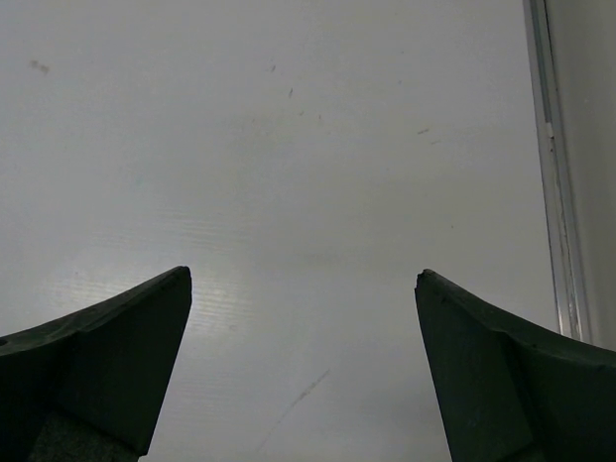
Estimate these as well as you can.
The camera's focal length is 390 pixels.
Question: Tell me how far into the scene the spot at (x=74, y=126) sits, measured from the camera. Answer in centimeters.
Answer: 40.8 cm.

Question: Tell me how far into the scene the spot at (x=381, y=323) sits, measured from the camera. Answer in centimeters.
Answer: 35.3 cm.

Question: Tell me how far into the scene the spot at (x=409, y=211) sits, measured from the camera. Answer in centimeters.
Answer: 37.9 cm.

